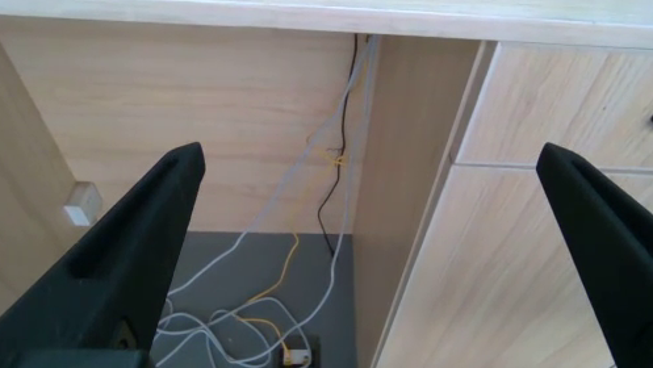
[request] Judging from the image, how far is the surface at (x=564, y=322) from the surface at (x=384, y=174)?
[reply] Somewhere around 357 mm.
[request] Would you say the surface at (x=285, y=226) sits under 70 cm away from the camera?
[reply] no
